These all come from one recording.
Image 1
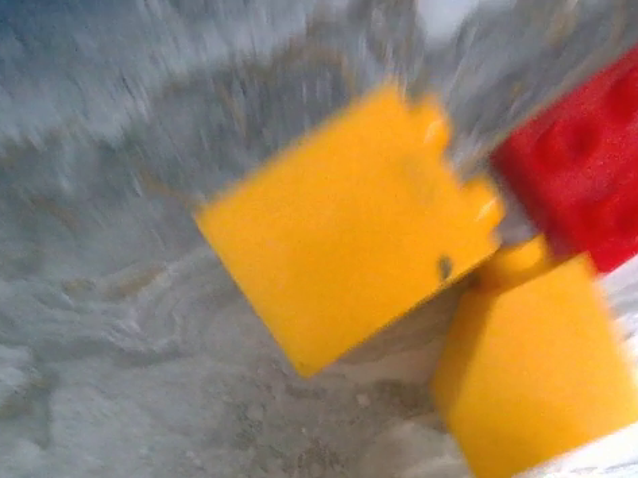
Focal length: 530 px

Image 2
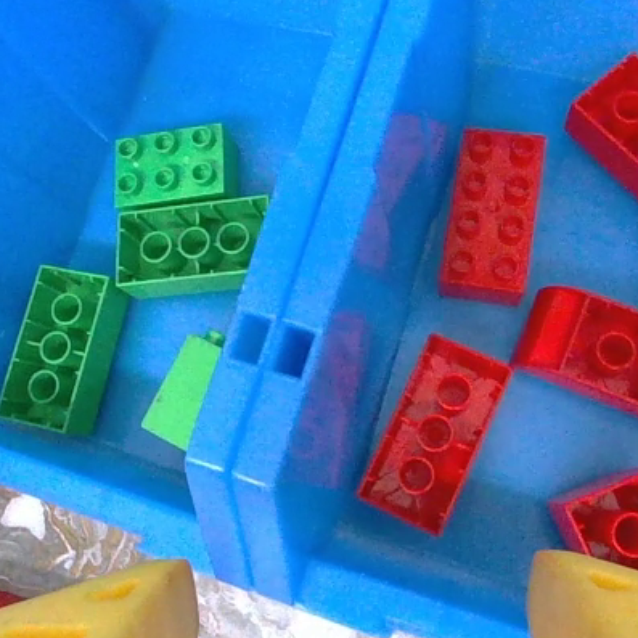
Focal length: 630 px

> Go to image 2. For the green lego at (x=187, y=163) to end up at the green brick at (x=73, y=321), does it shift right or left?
Left
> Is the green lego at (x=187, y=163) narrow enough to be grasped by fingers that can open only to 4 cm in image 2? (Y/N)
Y
